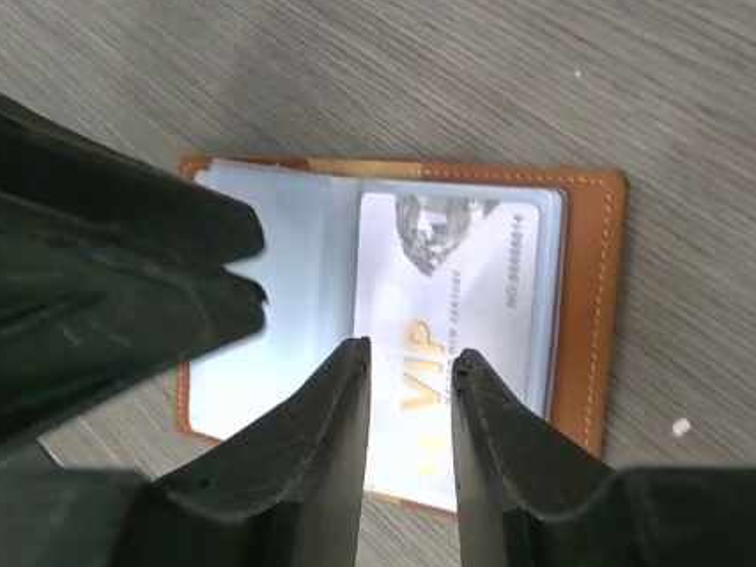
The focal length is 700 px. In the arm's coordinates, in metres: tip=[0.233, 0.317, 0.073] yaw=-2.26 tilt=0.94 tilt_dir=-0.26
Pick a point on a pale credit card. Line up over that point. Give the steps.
Pale credit card: pixel (447, 271)
Where the gripper would land: (492, 336)
Offset right in the image ≈ -0.014 m
Offset up in the image ≈ 0.017 m
Image right, in the arm's axes = (cos(yaw), sin(yaw)) = (cos(-2.26), sin(-2.26)) = (-0.636, -0.772)
Image up, in the arm's axes = (-sin(yaw), cos(yaw)) = (0.772, -0.636)
Move = offset right · image right + offset up · image up = -0.014 · (-0.636, -0.772) + 0.017 · (0.772, -0.636) = (0.022, 0.000) m
Goal = tip + move = (0.233, 0.317) + (0.022, 0.000) = (0.255, 0.317) m
Length of the move = √(0.022² + 0.000²) = 0.022 m
Lined up to begin with (within 0.02 m)? 0.022 ≥ 0.02, so no
